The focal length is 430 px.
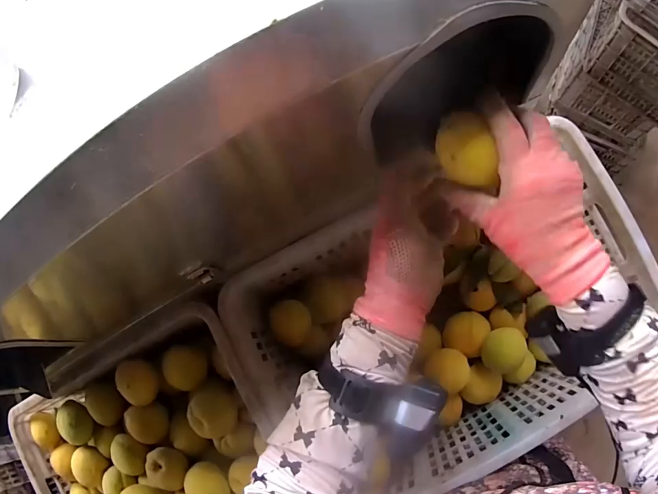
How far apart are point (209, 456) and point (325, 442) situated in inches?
14.13

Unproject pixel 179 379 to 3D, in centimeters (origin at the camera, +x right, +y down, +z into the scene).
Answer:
(-22.5, 19.1, 57.4)

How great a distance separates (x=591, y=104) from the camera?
1.227 m

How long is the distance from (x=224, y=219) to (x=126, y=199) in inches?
11.74

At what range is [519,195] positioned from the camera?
28.4cm

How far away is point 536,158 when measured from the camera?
0.277 m

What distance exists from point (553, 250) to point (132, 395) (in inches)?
23.05

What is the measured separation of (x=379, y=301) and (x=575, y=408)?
31.6 cm

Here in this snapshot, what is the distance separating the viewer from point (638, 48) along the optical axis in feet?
2.606

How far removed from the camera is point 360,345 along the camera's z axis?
0.339 metres

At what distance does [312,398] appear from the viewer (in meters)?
0.338

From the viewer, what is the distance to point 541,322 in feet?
1.142

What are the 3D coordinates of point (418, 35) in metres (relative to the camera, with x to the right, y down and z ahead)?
(0.053, -0.135, 0.242)

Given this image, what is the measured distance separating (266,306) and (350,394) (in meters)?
0.338

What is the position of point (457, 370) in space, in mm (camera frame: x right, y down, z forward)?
(199, 198, 631)

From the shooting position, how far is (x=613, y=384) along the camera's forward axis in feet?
0.900

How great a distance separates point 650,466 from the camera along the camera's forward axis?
23.5cm
